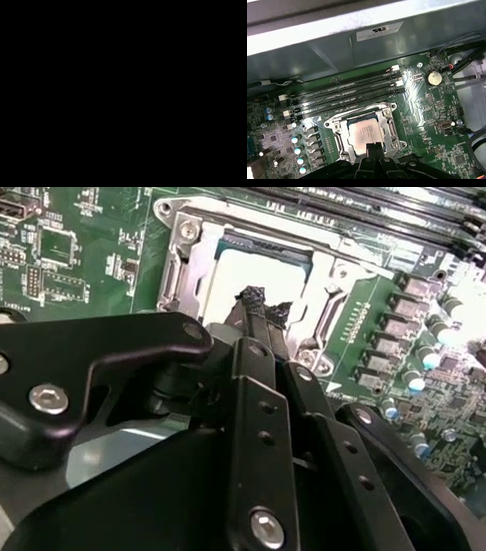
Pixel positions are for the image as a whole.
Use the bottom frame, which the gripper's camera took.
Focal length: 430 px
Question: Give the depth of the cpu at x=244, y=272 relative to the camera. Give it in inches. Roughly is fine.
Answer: Somewhere near 7 inches.

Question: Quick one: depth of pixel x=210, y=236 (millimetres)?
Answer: It's about 178 millimetres away.

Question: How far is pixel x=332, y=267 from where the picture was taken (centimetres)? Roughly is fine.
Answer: The camera is 19 centimetres from pixel x=332, y=267.

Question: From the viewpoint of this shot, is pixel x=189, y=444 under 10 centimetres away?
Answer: yes

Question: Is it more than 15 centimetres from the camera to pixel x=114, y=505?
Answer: no

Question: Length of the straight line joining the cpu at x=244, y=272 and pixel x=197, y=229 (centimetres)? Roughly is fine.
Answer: 3 centimetres or so.

